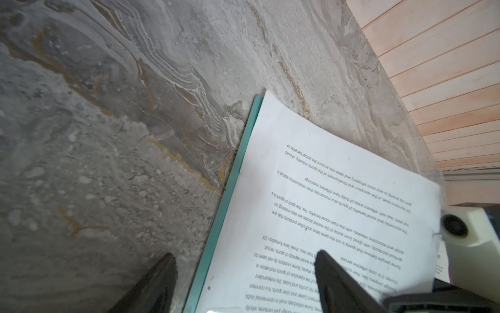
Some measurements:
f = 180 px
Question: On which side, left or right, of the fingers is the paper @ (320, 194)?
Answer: right

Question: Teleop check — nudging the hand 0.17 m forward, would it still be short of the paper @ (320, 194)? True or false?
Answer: false

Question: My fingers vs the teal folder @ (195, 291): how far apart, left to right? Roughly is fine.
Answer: left: 3 cm

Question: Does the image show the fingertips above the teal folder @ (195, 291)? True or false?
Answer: true

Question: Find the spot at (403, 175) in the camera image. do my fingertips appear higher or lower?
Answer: lower

